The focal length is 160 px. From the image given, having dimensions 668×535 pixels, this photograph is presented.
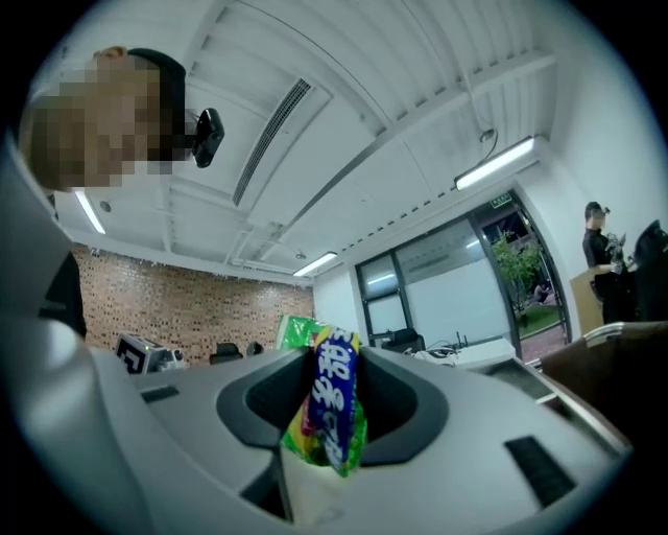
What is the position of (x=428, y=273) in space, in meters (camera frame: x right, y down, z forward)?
(1.755, 0.128, 2.639)

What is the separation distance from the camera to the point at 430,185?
2085 millimetres

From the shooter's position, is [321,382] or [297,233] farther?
[297,233]

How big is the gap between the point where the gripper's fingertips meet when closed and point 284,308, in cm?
394.1

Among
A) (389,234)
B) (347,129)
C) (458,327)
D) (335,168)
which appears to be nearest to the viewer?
(347,129)

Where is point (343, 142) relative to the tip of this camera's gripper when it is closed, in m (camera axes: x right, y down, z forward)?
(0.102, -1.099, 1.030)

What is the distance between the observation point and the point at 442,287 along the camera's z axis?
2.416 metres

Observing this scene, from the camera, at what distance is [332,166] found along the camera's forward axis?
4.439 feet

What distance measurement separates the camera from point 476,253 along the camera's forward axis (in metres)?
2.079

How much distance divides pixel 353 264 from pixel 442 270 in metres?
1.934

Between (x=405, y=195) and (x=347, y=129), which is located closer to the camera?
(x=347, y=129)

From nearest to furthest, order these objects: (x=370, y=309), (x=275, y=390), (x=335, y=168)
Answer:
(x=275, y=390) → (x=335, y=168) → (x=370, y=309)

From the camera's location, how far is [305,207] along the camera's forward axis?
2.008 meters

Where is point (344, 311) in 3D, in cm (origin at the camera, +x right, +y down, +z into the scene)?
(27.7, 103.1, 348.3)

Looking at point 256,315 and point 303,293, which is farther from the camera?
point 303,293

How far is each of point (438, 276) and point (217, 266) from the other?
4.305 meters

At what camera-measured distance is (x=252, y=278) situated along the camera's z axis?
11.003ft

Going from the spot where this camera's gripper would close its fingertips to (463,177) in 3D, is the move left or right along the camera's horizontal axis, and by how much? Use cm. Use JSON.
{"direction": "right", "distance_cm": 149.9}

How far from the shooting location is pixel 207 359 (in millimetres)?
2272

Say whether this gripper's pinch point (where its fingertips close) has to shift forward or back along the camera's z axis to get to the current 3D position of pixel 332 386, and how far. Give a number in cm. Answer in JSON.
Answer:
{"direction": "back", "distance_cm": 2.9}

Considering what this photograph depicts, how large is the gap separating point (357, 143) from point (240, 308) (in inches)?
137.70

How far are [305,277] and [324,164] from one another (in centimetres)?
333.4

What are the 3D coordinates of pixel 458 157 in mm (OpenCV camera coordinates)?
(1749, -1513, 1583)

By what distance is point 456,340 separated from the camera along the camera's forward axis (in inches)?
80.58

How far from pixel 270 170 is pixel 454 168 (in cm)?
248.8

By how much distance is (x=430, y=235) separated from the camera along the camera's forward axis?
2.721 meters

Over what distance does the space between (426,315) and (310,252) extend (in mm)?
2690
